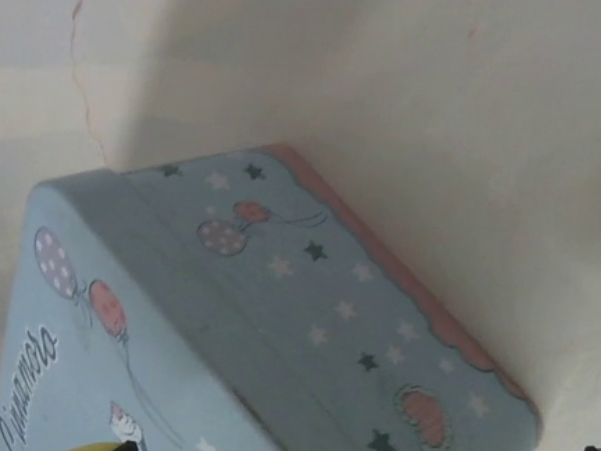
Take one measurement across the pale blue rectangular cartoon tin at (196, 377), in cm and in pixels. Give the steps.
Real span ≈ 15.1 cm
Opposite edges: (0, 377), (505, 377)
Span in the image = 505 - 0 = 505 px
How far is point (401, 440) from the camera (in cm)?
11.7
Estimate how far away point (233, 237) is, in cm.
13.3
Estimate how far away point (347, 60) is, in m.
0.151
